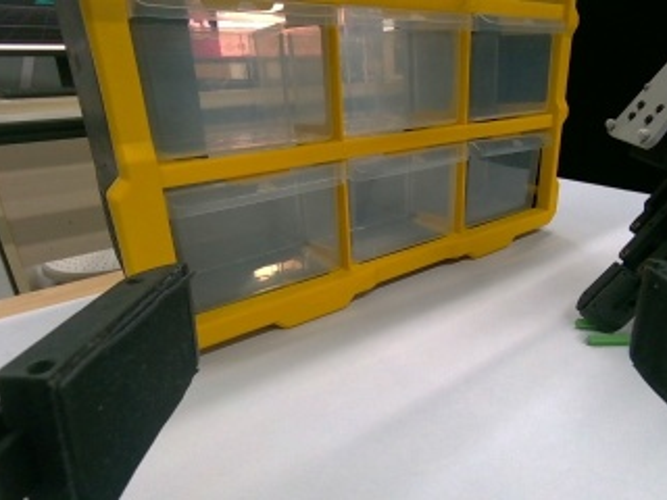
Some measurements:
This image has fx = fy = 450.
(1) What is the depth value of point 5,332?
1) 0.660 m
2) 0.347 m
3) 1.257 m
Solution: 2) 0.347 m
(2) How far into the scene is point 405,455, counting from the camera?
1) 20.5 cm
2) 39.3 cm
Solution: 1) 20.5 cm
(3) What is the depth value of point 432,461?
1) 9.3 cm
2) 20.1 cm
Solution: 2) 20.1 cm
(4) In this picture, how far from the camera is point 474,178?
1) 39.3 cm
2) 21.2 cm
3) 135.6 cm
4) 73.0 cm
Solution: 1) 39.3 cm
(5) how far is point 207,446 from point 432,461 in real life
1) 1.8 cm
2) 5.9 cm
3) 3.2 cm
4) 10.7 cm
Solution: 4) 10.7 cm
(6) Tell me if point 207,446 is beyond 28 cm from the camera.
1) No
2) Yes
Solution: 1) No
